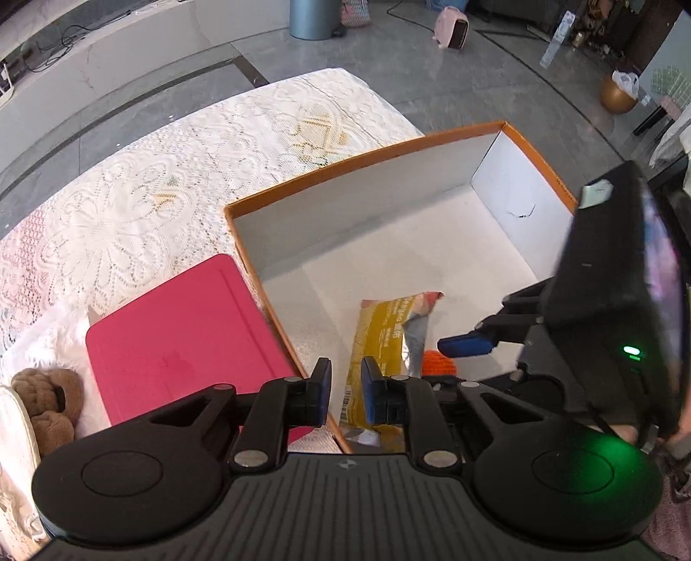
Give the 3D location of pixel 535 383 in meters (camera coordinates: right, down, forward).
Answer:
(0.081, 0.040, 0.118)

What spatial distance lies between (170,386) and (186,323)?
34 millimetres

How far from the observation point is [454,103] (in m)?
1.081

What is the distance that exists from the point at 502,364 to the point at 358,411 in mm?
153

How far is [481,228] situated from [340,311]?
0.186 m

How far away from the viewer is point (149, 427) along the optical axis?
61 mm

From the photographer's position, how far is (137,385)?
0.447ft

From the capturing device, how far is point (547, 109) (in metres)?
1.195

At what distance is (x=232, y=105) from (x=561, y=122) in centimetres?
157.2

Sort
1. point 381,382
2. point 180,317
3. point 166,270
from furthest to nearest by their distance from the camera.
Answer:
point 166,270
point 180,317
point 381,382

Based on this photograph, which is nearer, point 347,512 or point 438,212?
point 347,512

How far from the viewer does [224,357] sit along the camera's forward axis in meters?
0.148

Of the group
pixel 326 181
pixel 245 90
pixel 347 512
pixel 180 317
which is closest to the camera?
pixel 347 512

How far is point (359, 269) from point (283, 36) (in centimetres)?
151.9

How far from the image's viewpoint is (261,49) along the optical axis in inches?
43.76

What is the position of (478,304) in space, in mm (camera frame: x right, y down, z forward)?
(130, 14, 300)

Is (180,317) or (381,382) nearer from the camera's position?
(381,382)

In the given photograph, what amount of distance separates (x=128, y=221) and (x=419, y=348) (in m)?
0.326

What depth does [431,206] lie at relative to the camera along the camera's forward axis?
33.5cm

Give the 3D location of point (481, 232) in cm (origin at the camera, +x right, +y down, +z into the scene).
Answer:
(14.9, -6.3, 33.1)

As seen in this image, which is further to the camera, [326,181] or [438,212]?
[438,212]

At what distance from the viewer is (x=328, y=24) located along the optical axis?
3.641ft

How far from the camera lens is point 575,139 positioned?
3.744 feet
